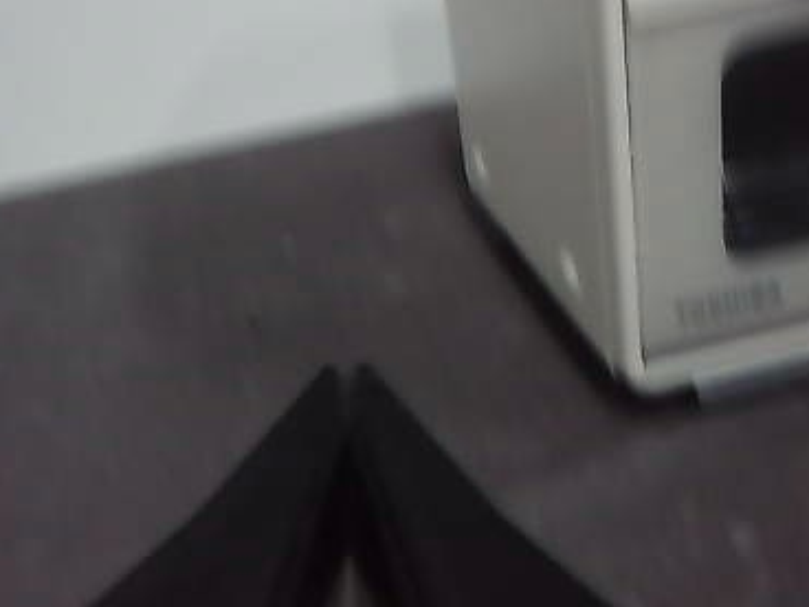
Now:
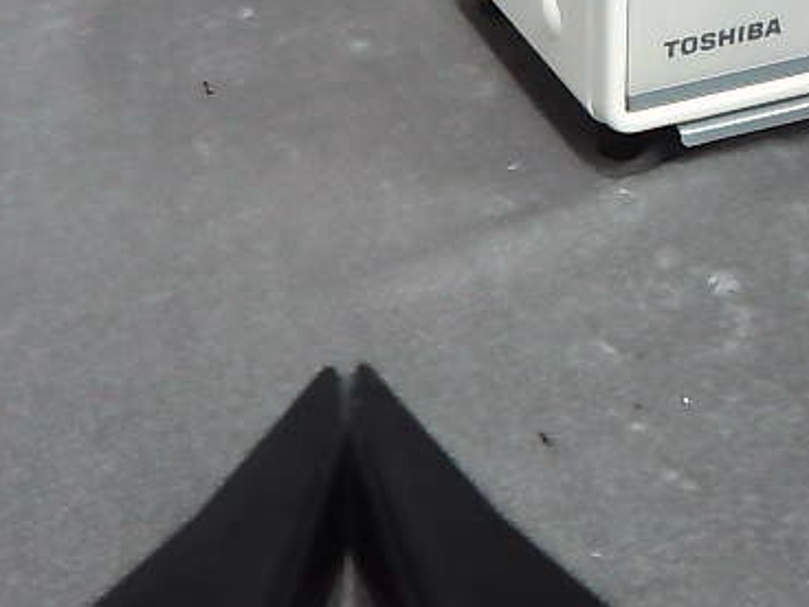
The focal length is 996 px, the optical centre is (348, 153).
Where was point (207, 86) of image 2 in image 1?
[253, 322]
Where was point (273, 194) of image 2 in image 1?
hidden
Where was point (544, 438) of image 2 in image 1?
out of view
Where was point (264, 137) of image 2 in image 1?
hidden
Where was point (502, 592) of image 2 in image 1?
on the gripper
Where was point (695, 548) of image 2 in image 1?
out of view
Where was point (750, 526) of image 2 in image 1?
out of view
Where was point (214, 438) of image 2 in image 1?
out of view
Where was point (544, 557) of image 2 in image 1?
on the gripper
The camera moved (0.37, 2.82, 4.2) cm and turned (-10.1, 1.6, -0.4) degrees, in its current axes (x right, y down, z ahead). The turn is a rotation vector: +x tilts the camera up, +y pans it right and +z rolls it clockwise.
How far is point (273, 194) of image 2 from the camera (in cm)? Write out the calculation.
Same point in image 1: hidden, so can't triangulate
Depth ≈ 39.1 cm
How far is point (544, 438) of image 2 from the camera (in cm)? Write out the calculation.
Same point in image 1: out of view, so can't triangulate
Depth ≈ 27.2 cm
